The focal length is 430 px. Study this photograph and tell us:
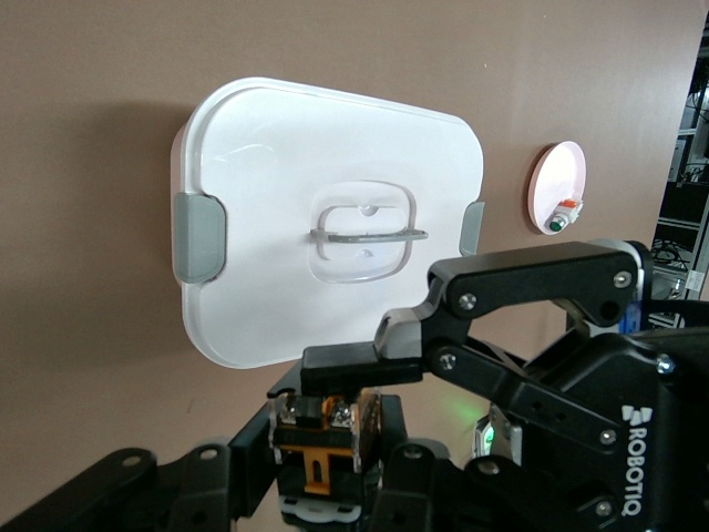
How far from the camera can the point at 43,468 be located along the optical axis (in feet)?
1.428

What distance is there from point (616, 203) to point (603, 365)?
3.490 ft

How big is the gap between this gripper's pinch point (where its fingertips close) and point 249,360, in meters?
0.217

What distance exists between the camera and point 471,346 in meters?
0.167

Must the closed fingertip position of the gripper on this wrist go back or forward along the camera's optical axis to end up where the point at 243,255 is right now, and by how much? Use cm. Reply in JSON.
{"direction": "forward", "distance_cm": 17.0}

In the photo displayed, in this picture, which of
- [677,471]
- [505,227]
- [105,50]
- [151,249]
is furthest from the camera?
[505,227]

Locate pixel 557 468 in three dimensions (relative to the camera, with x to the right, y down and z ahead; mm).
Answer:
(73, 72, 156)

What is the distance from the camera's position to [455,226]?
1.551 feet

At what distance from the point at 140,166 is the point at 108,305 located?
0.143m

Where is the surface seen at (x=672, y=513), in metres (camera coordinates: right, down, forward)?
(0.123, 0.095, 0.166)

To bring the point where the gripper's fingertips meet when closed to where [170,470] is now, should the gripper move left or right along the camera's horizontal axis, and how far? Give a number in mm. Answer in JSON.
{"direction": "left", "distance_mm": 38}

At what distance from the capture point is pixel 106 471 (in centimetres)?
10.8

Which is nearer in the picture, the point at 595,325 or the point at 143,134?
the point at 595,325

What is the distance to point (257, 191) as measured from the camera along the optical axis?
1.073 ft

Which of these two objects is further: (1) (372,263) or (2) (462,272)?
(1) (372,263)

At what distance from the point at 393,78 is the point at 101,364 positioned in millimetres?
480

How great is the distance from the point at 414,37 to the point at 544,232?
1.583 ft

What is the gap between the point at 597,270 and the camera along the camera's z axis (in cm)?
15.3

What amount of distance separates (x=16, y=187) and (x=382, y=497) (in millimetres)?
419

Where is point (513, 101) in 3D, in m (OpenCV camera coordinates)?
(0.259, -0.282, 0.711)

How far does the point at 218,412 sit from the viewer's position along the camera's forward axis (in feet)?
1.771

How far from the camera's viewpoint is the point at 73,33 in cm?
35.7

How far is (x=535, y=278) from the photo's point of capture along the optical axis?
0.153 m

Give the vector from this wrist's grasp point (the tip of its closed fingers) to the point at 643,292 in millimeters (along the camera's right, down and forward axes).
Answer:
(165, -51, 66)

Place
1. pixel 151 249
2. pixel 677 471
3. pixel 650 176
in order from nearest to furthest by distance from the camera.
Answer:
pixel 677 471
pixel 151 249
pixel 650 176

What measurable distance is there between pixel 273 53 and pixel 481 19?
342mm

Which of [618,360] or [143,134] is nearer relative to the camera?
[618,360]
